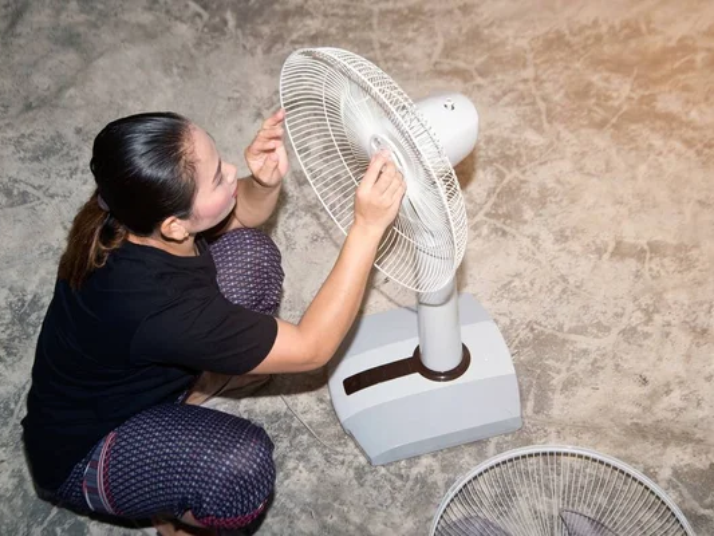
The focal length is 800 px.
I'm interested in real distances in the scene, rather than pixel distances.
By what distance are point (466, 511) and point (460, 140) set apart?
2.55 ft

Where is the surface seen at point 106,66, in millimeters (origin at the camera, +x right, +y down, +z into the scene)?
(-806, -649, 2553)

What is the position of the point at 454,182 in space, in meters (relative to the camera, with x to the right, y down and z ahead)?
(0.13, -0.11, 1.07)

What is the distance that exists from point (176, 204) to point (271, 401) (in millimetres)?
789

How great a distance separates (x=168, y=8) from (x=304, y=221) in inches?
41.1

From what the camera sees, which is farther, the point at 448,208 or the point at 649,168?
the point at 649,168

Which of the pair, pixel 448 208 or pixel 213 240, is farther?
pixel 213 240

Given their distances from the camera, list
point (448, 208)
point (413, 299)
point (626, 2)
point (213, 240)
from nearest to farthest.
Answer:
point (448, 208), point (213, 240), point (413, 299), point (626, 2)

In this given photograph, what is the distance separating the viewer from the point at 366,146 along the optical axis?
3.89ft

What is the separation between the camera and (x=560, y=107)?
89.9 inches

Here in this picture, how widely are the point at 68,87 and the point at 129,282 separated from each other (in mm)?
1502

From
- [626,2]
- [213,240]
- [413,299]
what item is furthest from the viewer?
[626,2]

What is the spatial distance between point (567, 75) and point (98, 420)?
1.66 m

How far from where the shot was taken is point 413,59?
97.0 inches

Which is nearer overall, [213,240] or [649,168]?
[213,240]

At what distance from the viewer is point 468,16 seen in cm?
254

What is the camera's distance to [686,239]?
2002 mm

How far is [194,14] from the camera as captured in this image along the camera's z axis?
2681 mm

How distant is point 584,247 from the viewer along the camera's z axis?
203 centimetres

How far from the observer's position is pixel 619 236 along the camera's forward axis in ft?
6.67

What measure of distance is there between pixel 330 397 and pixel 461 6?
4.59 ft

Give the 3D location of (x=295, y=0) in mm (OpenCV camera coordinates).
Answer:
(-207, -898, 2672)

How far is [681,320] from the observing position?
74.2 inches
